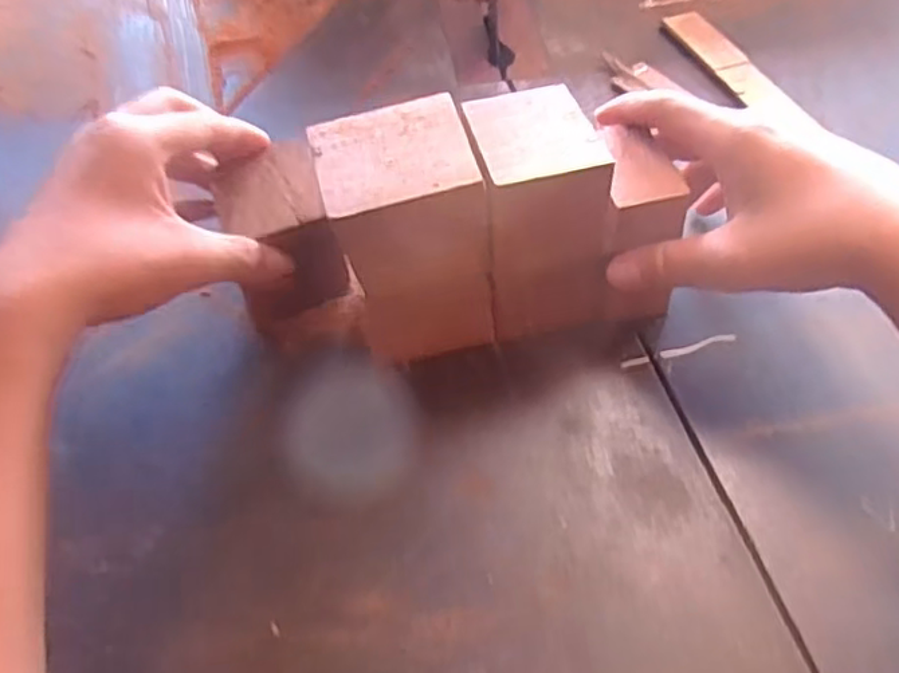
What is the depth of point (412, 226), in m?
0.323
